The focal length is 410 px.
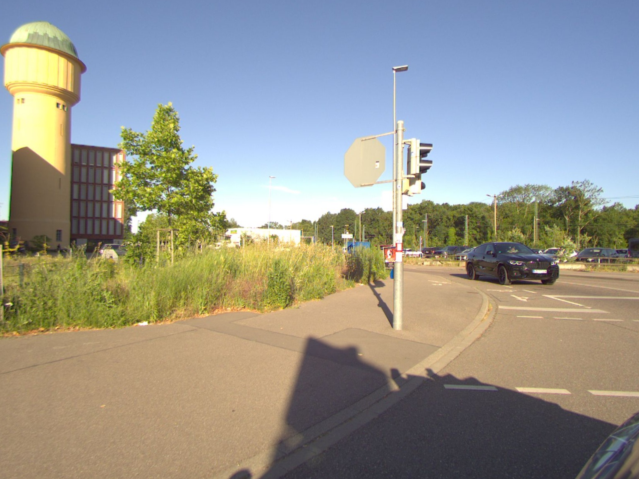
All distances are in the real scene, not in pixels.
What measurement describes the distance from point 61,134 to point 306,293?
7418cm

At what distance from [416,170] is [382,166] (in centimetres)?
70

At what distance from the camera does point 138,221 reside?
198 feet

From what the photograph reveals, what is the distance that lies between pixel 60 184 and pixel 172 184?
63252 mm

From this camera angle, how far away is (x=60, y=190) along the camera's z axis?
219 feet

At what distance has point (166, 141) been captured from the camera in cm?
1436

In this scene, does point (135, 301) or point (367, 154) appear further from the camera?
point (367, 154)

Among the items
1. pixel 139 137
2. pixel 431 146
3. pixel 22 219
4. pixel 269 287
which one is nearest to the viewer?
pixel 431 146

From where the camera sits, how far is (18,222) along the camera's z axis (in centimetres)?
6283

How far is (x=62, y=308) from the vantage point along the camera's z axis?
609 centimetres

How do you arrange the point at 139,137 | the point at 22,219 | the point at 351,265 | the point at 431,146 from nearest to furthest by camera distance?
the point at 431,146 < the point at 351,265 < the point at 139,137 < the point at 22,219

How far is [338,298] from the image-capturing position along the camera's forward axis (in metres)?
9.67

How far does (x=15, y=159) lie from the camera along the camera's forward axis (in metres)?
63.3

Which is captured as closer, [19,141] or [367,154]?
[367,154]

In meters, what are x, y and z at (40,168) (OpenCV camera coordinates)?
(-45.45, -11.24, 63.98)

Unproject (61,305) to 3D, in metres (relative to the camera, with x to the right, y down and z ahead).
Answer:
(-3.97, 0.97, 6.09)

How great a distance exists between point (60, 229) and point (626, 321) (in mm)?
76730

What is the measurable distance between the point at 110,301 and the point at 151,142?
340 inches

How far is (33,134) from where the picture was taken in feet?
209

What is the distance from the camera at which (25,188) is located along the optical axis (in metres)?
63.1

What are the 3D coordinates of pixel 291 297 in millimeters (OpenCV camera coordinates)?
(-635, 1231, 9079)

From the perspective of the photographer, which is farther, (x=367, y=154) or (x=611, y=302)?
(x=611, y=302)

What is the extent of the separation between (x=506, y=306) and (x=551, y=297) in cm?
279
